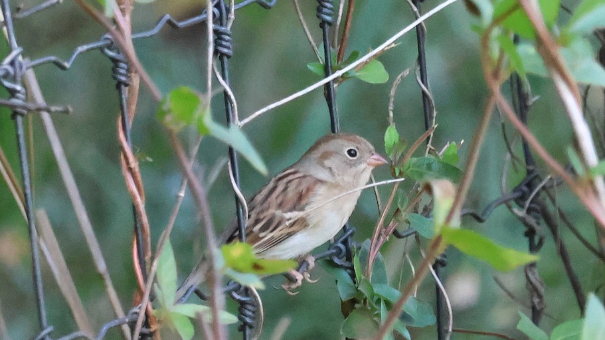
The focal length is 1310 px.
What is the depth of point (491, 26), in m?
0.423
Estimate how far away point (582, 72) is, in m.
0.438
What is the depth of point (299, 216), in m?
0.750
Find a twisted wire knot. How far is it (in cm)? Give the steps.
Position in the image: (530, 209)
Edge pixels: (528, 173), (535, 252)
Size in pixels = sqrt((535 - 528)**2 + (252 - 173)**2) = 79 px
Physical size ~ 4.0 cm
Depth = focal length * physical size / size in pixels = 1310 * 4.0 / 79 = 66.3 cm
